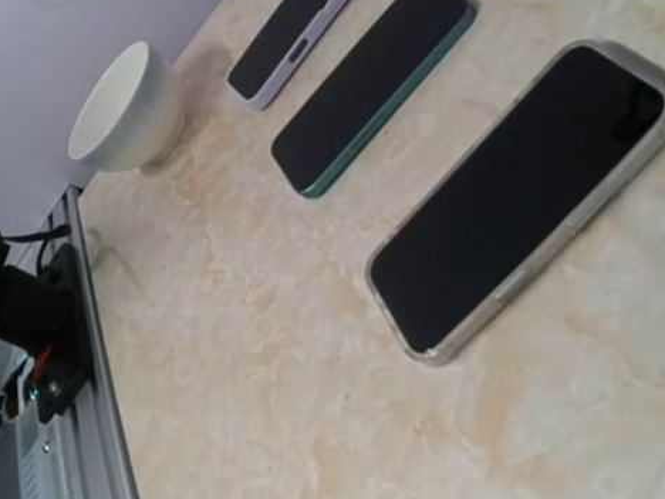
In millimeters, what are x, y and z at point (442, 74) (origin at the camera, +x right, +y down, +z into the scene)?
(60, -96, 390)

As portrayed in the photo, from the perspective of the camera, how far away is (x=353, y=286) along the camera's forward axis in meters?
0.365

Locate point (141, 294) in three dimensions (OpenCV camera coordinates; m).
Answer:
(-0.143, 0.034, 0.532)

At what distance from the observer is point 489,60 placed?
368mm

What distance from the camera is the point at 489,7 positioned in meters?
0.387

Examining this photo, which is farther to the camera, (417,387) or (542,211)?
(417,387)

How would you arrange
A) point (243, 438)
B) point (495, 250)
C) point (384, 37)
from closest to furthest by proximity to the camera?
point (495, 250) → point (243, 438) → point (384, 37)

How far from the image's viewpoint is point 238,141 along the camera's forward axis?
52.8 cm

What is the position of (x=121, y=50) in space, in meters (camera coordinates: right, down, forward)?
(-0.220, -0.209, 0.728)

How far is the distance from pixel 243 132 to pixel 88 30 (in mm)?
291

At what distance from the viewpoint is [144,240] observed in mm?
570

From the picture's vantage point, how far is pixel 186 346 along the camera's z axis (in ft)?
1.489

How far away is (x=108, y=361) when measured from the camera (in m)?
0.524

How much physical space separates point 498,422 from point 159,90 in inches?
16.10

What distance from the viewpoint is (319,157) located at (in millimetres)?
422

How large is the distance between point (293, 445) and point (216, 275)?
155 mm

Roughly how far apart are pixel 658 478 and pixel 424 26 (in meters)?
0.283

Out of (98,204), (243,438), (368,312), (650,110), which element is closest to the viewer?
(650,110)

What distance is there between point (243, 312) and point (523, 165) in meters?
0.194

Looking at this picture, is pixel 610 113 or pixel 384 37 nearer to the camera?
pixel 610 113

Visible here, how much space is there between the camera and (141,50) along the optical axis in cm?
60.2

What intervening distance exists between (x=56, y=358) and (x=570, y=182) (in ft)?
1.468

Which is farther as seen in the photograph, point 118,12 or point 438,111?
point 118,12
